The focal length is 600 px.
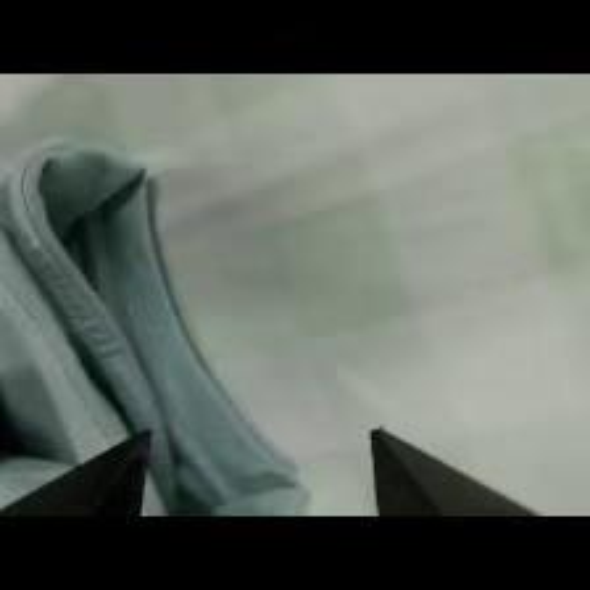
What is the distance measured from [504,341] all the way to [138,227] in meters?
0.135

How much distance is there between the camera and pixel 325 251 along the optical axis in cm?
19.9

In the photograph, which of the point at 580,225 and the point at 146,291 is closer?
the point at 580,225

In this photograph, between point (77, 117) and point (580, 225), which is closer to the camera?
point (580, 225)

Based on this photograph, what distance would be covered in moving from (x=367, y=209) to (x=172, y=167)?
2.93 inches

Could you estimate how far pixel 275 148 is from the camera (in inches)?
7.88

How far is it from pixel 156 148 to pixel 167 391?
0.090m

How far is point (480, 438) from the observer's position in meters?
0.187

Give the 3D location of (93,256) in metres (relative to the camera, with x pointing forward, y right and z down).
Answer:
(0.235, -0.063, -0.028)

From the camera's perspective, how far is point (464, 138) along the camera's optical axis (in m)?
0.177

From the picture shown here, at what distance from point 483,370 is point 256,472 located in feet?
0.295

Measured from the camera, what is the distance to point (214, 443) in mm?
228

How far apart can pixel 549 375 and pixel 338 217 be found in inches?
3.15

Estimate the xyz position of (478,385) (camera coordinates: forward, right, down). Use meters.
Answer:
(0.186, 0.068, 0.018)

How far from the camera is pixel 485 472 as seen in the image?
0.188 m

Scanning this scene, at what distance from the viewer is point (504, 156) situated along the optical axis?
174mm

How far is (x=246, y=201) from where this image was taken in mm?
208

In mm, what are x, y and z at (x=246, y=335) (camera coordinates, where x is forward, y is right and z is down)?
(214, -3, 3)

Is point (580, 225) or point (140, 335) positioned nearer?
point (580, 225)

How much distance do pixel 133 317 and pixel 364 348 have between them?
0.090 m

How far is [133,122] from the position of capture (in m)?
0.223
